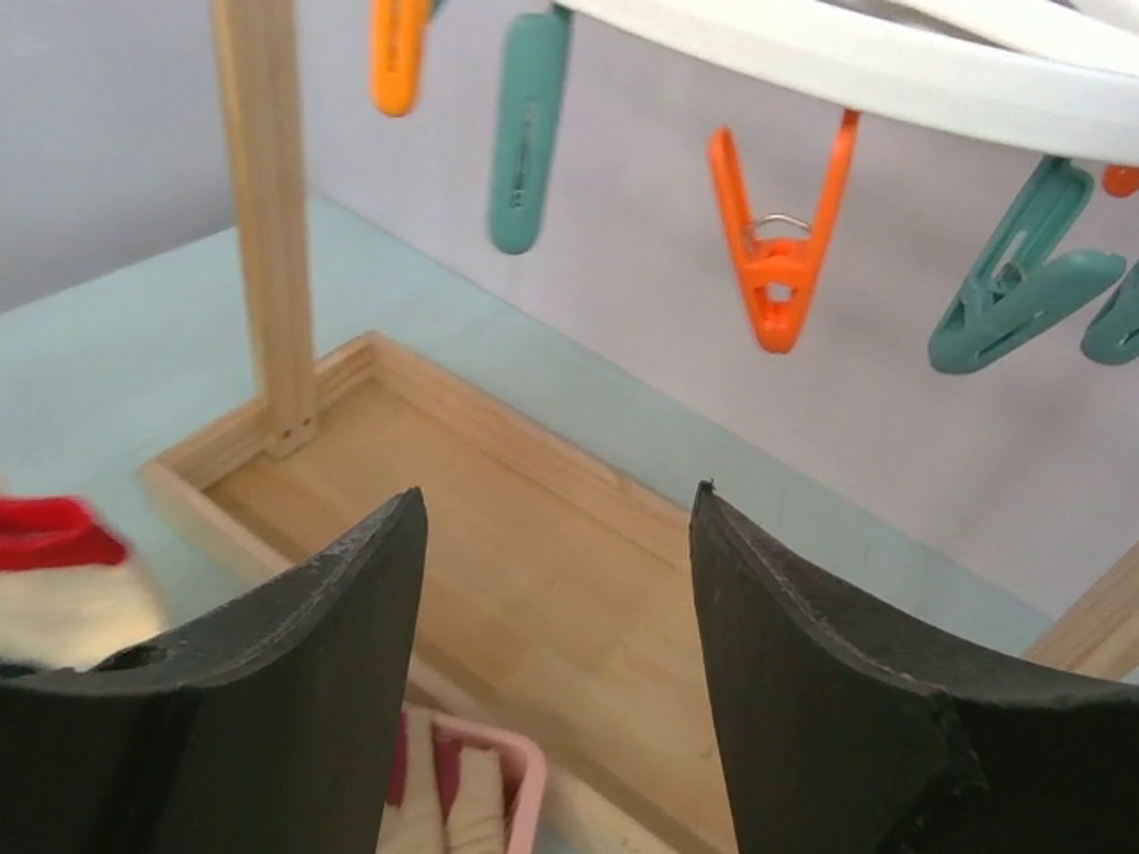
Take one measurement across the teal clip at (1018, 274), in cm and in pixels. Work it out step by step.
True span ~ 2.6 cm
Edge pixels: (983, 252), (1075, 310)
Span in the image = sqrt((1075 - 983)**2 + (310 - 252)**2) = 109 px
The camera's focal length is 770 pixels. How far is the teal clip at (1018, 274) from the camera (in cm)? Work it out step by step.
Depth = focal length * true span / span in the image = 770 * 2.6 / 109 = 18.4 cm
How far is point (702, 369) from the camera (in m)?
0.73
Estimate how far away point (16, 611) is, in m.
0.17
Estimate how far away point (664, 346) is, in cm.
74.2
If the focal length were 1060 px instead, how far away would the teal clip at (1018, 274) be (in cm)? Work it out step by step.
Depth = focal length * true span / span in the image = 1060 * 2.6 / 109 = 25.3 cm
